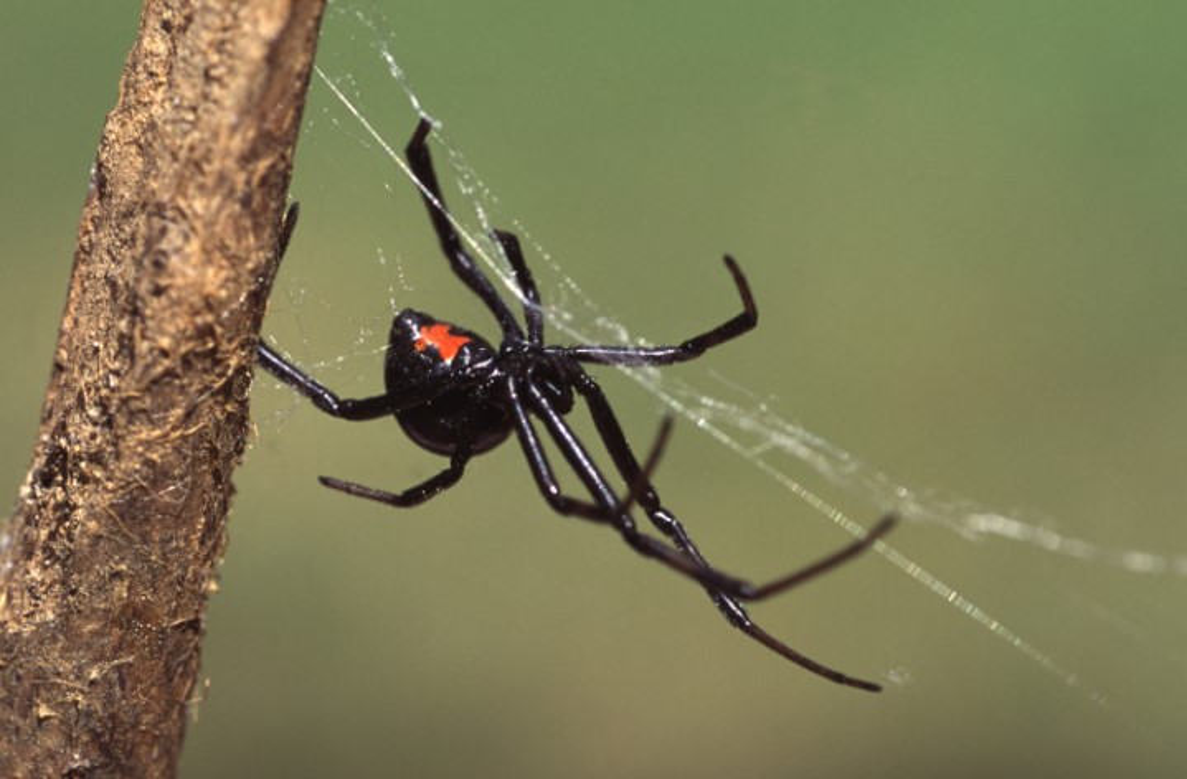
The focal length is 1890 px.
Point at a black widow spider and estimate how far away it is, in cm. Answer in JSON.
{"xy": [537, 387], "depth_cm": 10.2}
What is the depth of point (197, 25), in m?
0.077
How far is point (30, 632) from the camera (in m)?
0.083
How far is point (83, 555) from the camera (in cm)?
8.1
